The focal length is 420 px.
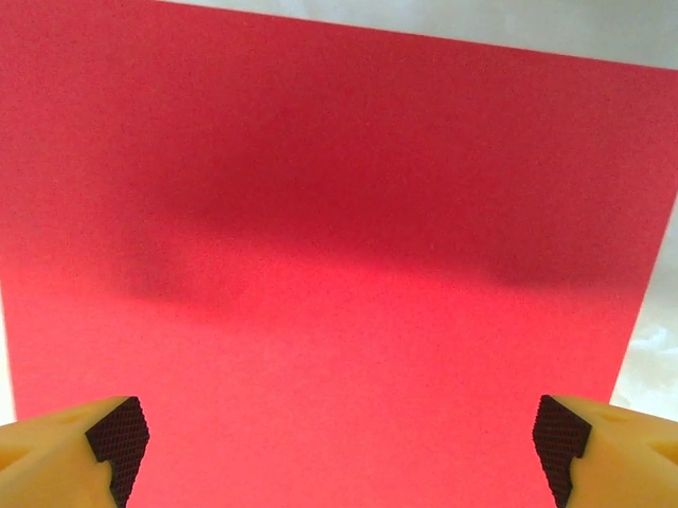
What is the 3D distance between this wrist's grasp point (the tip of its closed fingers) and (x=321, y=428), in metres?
0.047

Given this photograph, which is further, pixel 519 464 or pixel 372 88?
pixel 519 464

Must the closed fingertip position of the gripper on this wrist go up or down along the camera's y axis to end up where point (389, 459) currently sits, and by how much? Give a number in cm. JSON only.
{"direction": "down", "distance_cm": 3.3}

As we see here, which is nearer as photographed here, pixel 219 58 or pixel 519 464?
pixel 219 58

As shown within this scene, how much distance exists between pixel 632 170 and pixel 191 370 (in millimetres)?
142

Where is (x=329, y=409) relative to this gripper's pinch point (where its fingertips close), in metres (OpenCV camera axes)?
(-0.004, 0.013, 0.040)

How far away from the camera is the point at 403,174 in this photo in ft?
0.373

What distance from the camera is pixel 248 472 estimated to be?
13.9 cm

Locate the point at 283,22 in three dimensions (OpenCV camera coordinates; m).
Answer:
(-0.014, -0.058, 0.102)

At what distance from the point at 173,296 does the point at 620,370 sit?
14.3cm

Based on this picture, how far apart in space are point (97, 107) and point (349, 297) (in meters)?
0.084

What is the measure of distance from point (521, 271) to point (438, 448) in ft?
0.216

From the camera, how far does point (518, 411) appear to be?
0.450 ft

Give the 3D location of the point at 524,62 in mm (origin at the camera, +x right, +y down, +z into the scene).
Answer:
(48, -51, 107)

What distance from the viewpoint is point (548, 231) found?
120 millimetres

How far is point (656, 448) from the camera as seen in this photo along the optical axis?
0.069 metres

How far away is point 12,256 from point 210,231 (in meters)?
0.056

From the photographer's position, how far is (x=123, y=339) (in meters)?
0.124

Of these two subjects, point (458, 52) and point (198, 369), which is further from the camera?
point (198, 369)

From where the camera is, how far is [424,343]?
0.422 feet

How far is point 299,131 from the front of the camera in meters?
0.110

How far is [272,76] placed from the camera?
10.5cm

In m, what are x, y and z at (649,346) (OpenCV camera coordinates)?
(0.100, 0.028, 0.133)

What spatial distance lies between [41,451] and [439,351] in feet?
0.332

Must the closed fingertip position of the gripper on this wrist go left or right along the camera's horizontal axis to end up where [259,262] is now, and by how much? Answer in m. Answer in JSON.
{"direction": "left", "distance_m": 0.023}
